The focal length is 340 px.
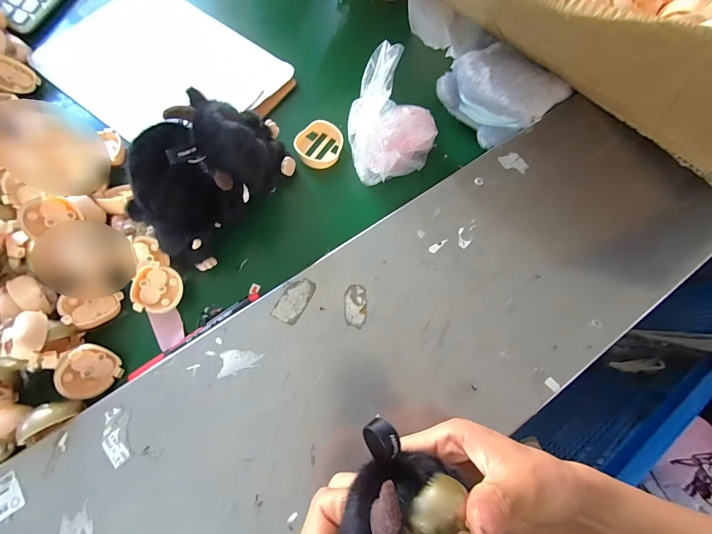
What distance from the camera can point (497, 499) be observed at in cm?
18.2

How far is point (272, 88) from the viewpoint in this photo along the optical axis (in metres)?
0.439

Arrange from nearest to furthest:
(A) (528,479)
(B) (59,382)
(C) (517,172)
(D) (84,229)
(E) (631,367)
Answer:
(A) (528,479)
(B) (59,382)
(D) (84,229)
(C) (517,172)
(E) (631,367)

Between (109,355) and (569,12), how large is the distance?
20.37 inches

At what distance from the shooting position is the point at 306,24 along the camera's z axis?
1.658 feet

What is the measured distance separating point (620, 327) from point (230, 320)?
388 millimetres

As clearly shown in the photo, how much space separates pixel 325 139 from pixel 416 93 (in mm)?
162

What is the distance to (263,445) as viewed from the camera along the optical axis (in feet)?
0.973

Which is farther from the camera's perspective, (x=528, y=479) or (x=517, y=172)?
(x=517, y=172)

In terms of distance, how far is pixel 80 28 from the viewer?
1.585 ft

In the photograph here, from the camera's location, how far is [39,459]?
0.950ft

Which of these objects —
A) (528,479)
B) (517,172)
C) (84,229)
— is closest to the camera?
(528,479)

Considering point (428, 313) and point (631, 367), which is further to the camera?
point (631, 367)

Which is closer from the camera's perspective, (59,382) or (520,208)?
(59,382)

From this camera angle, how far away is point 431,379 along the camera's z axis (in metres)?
0.320

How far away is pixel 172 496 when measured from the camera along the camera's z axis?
0.283 m

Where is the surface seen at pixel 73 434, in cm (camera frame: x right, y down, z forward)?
(-24.8, 14.8, 29.7)

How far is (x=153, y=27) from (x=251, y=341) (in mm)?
488

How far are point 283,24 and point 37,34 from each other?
339 millimetres

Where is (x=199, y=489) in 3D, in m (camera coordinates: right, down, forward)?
(-0.132, 0.188, 0.285)

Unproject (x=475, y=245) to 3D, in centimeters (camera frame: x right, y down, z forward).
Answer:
(12.9, -2.3, 36.5)

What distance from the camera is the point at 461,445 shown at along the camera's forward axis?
233mm

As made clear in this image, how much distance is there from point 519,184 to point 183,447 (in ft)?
1.406
